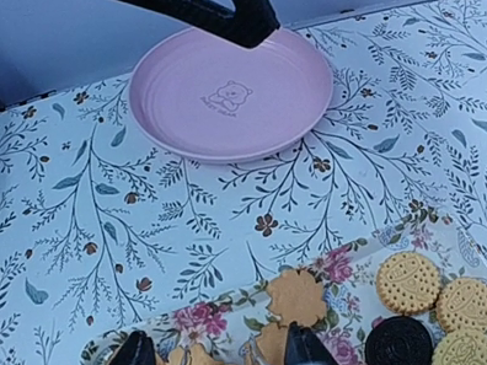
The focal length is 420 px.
Prompt: Given the tan round cookie at (x=408, y=277) and the brown cookie at (x=294, y=291), which one is farther from the end-effector's fingertips?
Response: tan round cookie

Prompt: Which is farther from the fingertips of the gripper in this image, the floral tray at (x=223, y=322) or the pink plate at (x=215, y=101)?
Response: pink plate

